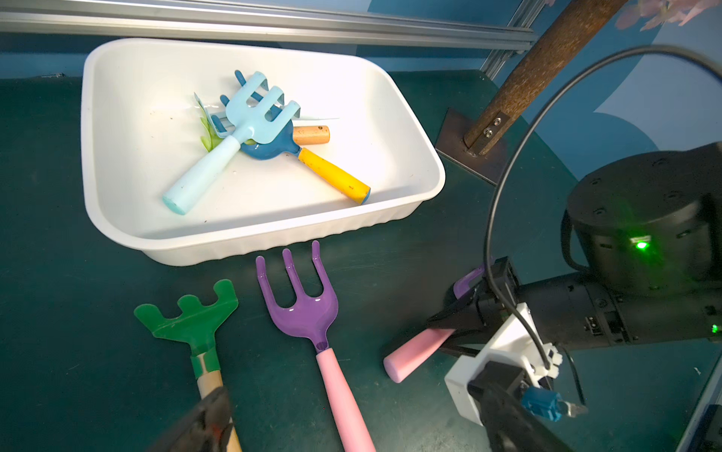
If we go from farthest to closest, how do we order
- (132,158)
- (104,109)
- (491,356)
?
(132,158)
(104,109)
(491,356)

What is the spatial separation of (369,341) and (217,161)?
244 millimetres

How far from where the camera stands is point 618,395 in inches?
12.96

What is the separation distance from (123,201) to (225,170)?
0.358 feet

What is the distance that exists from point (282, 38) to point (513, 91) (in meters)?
0.357

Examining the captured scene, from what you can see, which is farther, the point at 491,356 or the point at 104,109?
the point at 104,109

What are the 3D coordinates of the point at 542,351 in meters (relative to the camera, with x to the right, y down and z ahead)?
(0.133, 0.078, 0.182)

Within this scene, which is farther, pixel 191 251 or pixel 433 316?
pixel 433 316

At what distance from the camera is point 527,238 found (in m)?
0.404

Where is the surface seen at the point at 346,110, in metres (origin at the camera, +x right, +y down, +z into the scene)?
(-0.019, -0.189, 0.408)

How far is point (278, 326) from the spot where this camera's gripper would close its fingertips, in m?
0.168

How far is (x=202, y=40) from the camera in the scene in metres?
0.324

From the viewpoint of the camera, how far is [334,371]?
23.2cm

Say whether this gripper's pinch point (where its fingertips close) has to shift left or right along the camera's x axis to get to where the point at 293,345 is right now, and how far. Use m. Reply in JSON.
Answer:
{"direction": "left", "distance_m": 0.063}

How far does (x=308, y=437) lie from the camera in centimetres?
21.9

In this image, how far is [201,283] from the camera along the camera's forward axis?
0.807 ft

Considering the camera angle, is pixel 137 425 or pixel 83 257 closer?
pixel 137 425

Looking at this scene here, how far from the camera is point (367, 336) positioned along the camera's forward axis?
269 millimetres

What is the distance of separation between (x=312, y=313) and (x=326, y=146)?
22.2 cm

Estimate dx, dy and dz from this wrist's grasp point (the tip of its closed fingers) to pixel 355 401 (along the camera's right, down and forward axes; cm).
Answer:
(-0.2, 9.0, 13.3)

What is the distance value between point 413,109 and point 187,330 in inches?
18.07

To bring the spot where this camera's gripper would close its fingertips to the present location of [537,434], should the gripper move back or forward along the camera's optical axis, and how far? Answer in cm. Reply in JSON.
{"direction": "back", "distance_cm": 2.8}

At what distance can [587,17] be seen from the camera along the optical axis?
0.301m

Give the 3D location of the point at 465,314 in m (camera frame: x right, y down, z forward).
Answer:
(0.102, 0.070, 0.240)

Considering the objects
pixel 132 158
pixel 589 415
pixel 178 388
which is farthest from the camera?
pixel 589 415

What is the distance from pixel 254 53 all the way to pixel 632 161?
392 mm

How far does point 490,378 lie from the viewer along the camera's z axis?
0.160m
